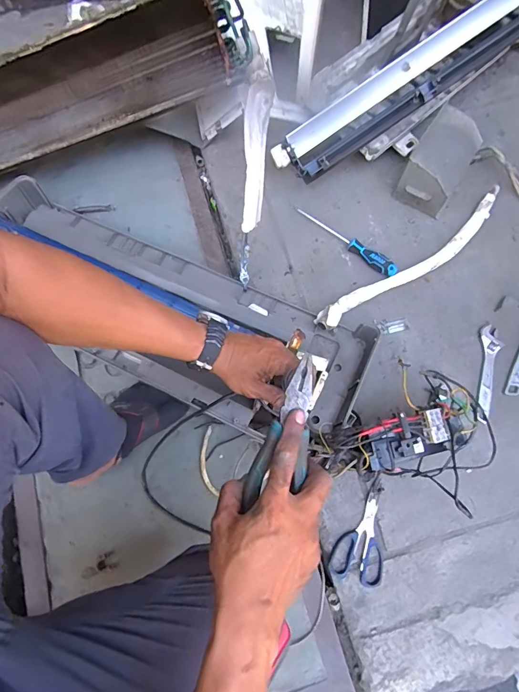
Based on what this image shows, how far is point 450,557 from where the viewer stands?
26.39 inches

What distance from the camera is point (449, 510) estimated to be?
0.69 metres

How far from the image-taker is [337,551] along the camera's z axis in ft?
2.16

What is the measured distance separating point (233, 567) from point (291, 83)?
0.95 metres

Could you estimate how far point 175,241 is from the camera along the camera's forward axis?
2.751 feet

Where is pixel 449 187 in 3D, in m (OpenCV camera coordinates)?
(0.391, -0.327, 0.771)

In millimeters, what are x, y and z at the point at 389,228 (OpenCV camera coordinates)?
(286, -260, 825)

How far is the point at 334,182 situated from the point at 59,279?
681mm

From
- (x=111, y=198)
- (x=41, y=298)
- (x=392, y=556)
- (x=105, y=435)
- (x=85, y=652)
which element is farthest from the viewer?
(x=111, y=198)

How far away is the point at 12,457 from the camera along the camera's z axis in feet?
1.06

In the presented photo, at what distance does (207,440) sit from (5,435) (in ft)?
1.47

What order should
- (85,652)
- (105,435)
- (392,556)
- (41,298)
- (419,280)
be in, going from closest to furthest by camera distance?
(41,298), (85,652), (105,435), (392,556), (419,280)

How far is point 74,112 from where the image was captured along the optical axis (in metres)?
0.78

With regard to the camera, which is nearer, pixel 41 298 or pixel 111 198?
pixel 41 298

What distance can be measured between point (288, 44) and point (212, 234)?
0.46 m

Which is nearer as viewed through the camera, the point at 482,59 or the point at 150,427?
the point at 150,427

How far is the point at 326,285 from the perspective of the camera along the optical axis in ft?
2.58

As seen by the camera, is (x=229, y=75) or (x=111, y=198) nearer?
(x=229, y=75)

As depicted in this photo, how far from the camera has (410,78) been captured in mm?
779

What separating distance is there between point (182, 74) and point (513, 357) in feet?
2.81

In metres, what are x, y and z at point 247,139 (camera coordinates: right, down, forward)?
(-0.021, -0.364, 0.659)

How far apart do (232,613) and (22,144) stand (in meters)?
0.90

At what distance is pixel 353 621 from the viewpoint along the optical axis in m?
0.65
